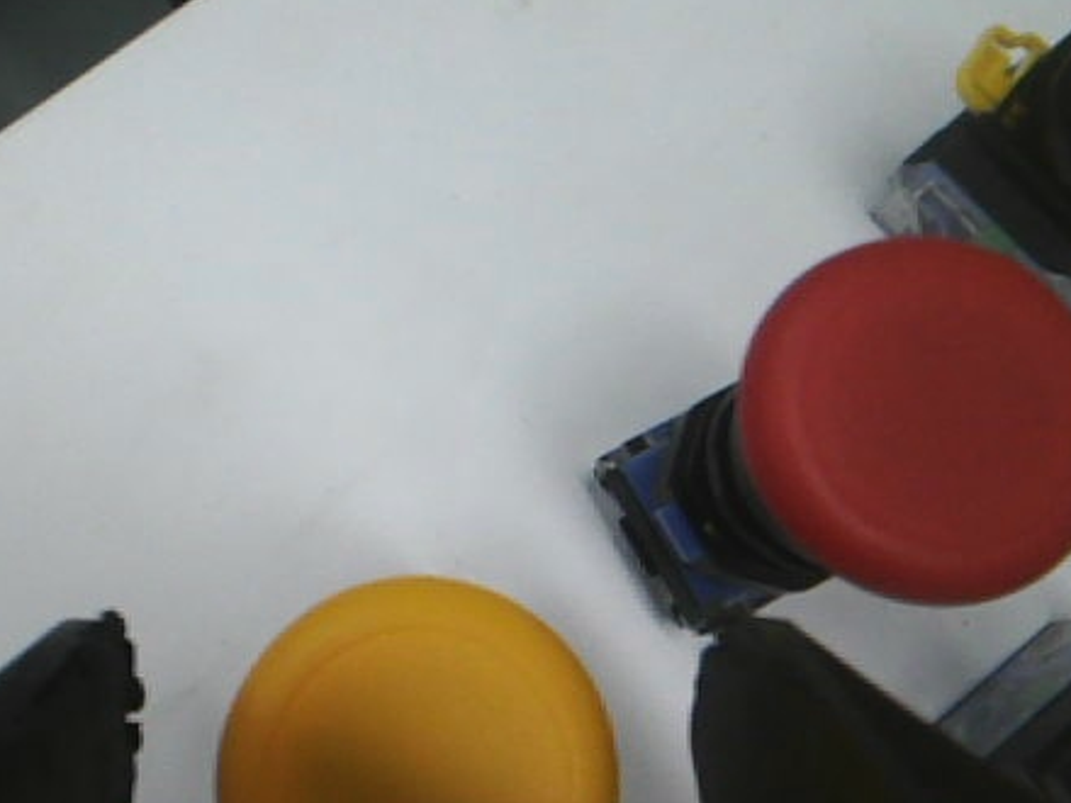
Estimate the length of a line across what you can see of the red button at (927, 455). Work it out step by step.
Real size ≈ 3.7 cm
Endpoints: (927, 239), (927, 602)
Size in the image = 602 - 239 = 363 px
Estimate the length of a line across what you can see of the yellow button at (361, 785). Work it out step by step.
Real size ≈ 3.8 cm
Endpoints: (217, 785), (617, 785)
Size in the image = 617 - 217 = 400 px
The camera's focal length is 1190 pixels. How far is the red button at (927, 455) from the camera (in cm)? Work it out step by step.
Depth = focal length * real size / size in the image = 1190 * 3.7 / 363 = 12.1 cm
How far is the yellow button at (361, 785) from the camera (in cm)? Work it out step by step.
Depth = focal length * real size / size in the image = 1190 * 3.8 / 400 = 11.3 cm
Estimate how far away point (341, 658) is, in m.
0.11
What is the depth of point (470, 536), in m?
0.19
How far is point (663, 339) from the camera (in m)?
0.20
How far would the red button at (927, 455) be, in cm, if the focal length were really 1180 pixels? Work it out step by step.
Depth = focal length * real size / size in the image = 1180 * 3.7 / 363 = 12.0 cm
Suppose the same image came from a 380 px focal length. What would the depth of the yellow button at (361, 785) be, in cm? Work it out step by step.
Depth = focal length * real size / size in the image = 380 * 3.8 / 400 = 3.6 cm
